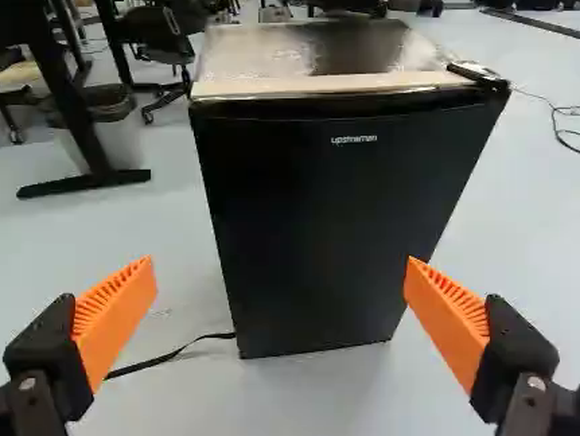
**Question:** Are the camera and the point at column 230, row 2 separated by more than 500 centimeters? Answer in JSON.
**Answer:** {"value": false}

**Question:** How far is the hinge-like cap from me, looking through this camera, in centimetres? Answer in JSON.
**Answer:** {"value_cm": 48}

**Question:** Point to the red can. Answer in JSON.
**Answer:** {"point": null}

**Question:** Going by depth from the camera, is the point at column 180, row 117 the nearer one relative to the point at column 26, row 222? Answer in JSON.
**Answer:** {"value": false}

